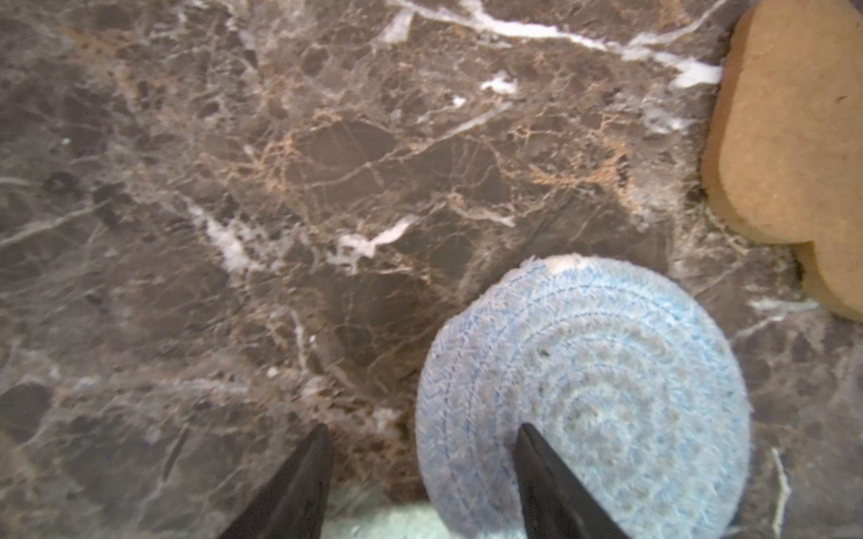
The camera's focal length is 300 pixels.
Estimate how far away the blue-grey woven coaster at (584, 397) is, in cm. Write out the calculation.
Actual size ~ 11.0 cm
Opposite edges: (417, 396), (747, 396)
Apparent size = 747 - 417 = 330 px
Depth = focal length * actual size / apparent size = 300 * 11.0 / 330 = 10.0 cm
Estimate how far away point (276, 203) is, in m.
0.10
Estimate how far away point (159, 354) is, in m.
0.10
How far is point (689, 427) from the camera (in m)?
0.10
